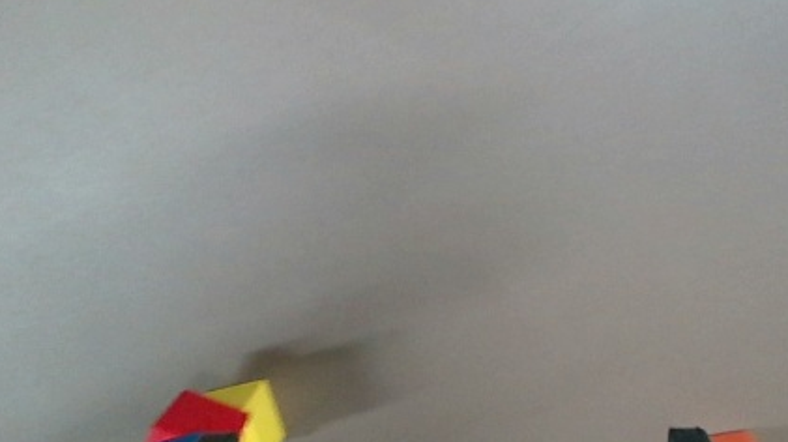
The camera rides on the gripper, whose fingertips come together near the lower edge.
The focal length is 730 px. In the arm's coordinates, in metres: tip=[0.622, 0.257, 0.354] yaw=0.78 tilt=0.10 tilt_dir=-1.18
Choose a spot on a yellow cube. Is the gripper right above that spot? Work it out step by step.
Yellow cube: pixel (255, 422)
Spot straight below the gripper: (500, 156)
Gap right in the image: about -0.176 m
Gap up in the image: about -0.183 m
Image right, in the arm's axes = (cos(yaw), sin(yaw)) = (cos(0.78), sin(0.78)) = (0.711, 0.703)
Image up, in the arm's axes = (-sin(yaw), cos(yaw)) = (-0.703, 0.711)
Move = gap right * image right + gap up * image up = -0.176 * (0.711, 0.703) + (-0.183) * (-0.703, 0.711) = (0.004, -0.254) m
New position = tip + move = (0.622, 0.257) + (0.004, -0.254) = (0.626, 0.003) m
Distance to move = sqrt(0.004^2 + (-0.254)^2) = 0.254 m
Lined up (within 0.02 m)? 0.254 >= 0.02, so no
